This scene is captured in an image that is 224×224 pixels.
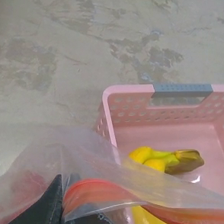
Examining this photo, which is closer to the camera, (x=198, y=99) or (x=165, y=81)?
(x=198, y=99)

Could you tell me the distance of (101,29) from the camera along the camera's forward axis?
1.586ft

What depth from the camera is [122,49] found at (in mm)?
476

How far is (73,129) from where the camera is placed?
0.38m

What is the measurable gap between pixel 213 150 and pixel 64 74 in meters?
0.24

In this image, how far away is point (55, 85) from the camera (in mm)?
404

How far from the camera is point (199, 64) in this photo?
1.689 feet

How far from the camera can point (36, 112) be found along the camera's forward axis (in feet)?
1.23

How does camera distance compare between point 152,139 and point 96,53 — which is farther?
point 96,53

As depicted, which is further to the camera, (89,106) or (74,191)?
(89,106)

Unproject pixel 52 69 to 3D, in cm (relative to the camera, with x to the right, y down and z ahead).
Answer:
(-8.4, -5.9, 41.5)

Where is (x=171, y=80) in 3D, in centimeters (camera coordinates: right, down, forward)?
(9.1, -4.8, 47.6)

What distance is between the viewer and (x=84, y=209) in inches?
3.71

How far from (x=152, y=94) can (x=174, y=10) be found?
0.28 metres

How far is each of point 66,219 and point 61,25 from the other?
0.41 metres

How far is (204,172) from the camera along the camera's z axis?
1.337 ft
